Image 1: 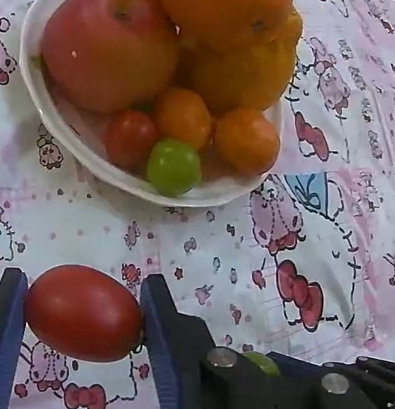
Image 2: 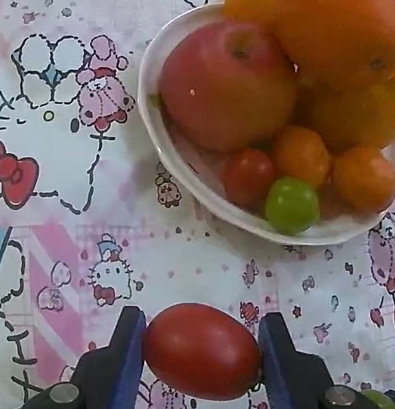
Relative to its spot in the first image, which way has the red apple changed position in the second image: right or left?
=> right
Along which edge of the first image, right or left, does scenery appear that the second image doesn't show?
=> right
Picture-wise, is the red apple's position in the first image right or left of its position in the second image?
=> left
